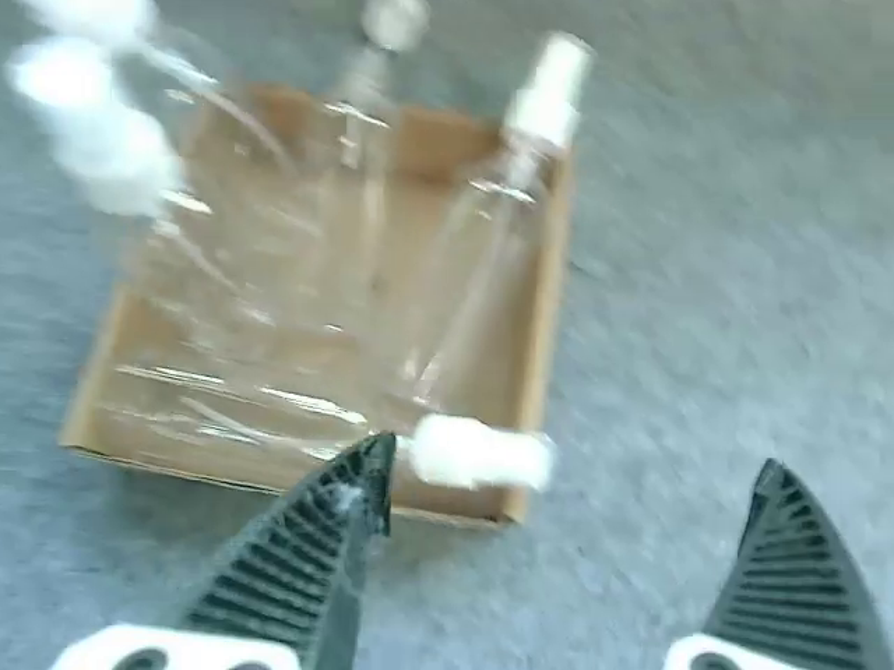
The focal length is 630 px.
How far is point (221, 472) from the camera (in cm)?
22.1
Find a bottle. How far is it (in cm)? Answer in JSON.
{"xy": [464, 285], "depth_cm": 27.4}
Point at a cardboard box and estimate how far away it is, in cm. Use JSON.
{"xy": [439, 143], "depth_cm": 26.8}
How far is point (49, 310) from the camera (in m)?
0.265
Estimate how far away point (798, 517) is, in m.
0.096
